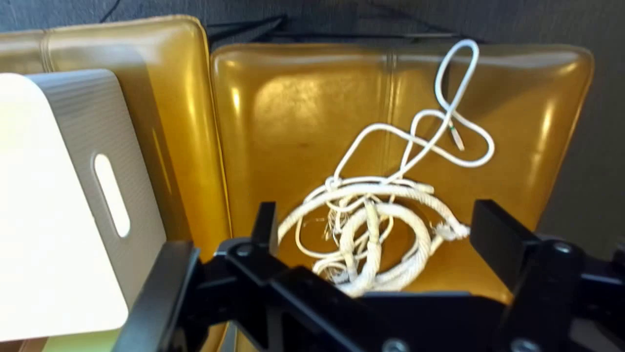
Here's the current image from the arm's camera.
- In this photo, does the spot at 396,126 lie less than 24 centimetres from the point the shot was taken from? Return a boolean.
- False
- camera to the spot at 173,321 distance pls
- 8.5 centimetres.
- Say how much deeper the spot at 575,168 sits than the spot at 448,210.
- 62.8 centimetres.
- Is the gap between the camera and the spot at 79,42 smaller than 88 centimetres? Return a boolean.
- True
